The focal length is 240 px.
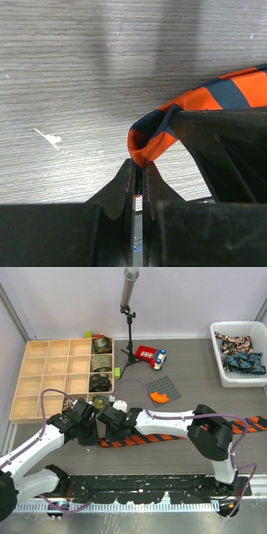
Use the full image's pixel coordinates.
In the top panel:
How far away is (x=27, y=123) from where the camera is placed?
6.55 inches

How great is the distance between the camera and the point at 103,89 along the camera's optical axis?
0.551 feet

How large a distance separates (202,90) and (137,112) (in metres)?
0.052

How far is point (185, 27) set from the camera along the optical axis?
0.159m

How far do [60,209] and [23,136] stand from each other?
0.153m

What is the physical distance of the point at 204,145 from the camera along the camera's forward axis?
133 millimetres

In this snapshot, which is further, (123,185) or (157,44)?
(157,44)

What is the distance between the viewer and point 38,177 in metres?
0.194

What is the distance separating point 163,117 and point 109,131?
0.053 meters

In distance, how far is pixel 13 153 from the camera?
0.176 metres

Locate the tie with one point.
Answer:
(262, 86)

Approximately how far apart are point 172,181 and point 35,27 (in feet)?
0.583

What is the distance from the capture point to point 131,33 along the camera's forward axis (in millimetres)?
153

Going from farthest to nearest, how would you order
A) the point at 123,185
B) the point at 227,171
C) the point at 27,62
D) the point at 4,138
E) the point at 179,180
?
the point at 179,180 > the point at 4,138 > the point at 27,62 > the point at 227,171 > the point at 123,185

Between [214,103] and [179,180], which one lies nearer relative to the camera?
[214,103]

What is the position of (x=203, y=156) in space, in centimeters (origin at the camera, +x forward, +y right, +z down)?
(13.7, 4.0, 1.3)

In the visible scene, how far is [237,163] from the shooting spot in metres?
0.114

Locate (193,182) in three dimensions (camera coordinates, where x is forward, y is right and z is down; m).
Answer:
(0.251, 0.064, 0.052)
